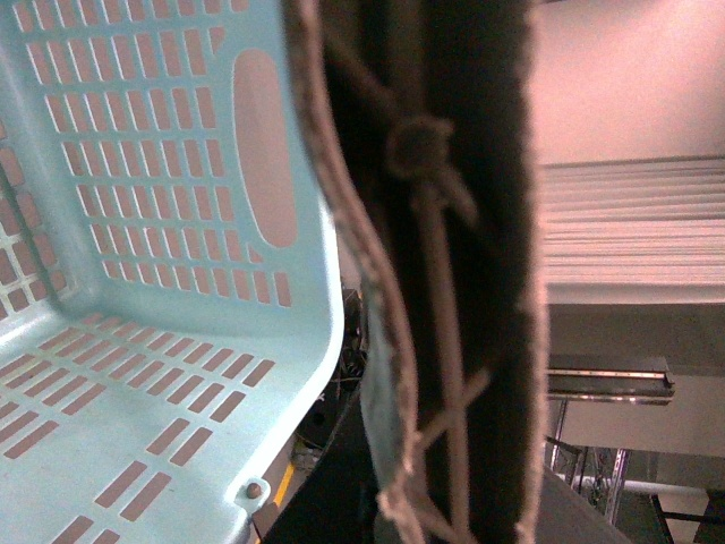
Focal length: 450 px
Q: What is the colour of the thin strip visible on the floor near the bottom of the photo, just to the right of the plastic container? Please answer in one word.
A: Yellow
Q: So how far away from us is the basket at pixel <148, 261> in this picture?
A: 29.8cm
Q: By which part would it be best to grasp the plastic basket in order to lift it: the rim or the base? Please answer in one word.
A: Rim
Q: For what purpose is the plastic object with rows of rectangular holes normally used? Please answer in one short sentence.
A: It is normally used for holding and carrying items such as laundry or household goods.
Q: What's the range from the camera to the spot at <128, 257>?
A: 30.2cm
Q: Check if the spot at <148, 387> is closer to camera than the spot at <121, 243>.
A: Yes
